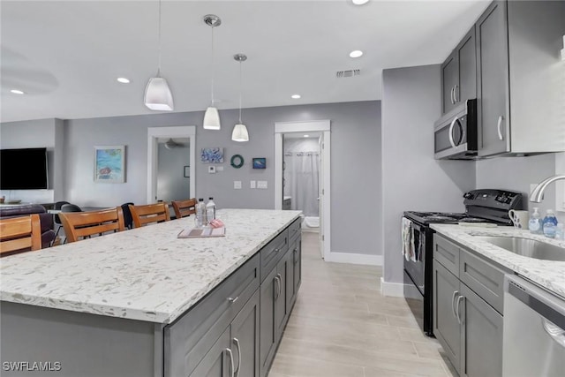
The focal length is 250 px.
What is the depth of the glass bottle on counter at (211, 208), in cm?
183.7
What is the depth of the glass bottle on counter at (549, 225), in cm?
147.1
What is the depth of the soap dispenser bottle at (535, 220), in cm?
156.9
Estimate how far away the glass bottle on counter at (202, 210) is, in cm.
178.4
